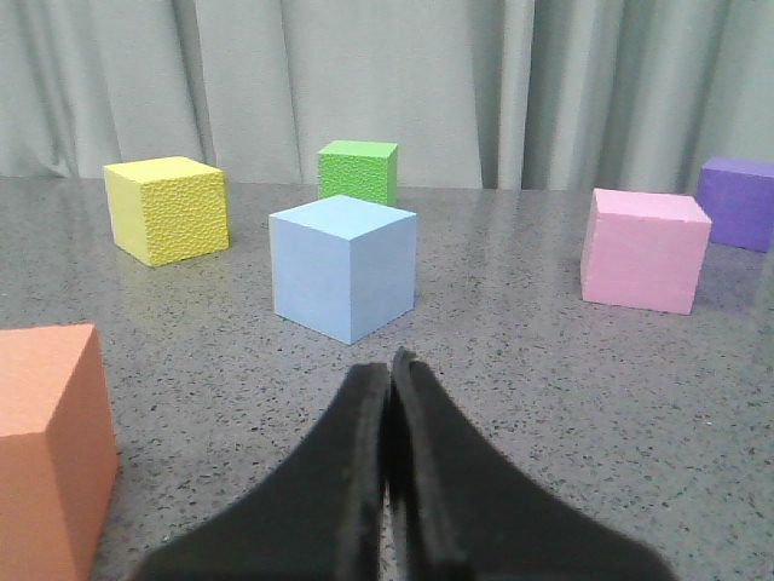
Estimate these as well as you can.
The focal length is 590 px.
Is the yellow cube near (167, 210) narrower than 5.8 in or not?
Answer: Yes
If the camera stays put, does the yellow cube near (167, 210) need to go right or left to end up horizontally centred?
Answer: right
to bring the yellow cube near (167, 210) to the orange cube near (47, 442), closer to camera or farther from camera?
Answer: closer
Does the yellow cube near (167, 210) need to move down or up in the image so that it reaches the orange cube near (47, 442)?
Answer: down
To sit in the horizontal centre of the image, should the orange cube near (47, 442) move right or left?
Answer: right
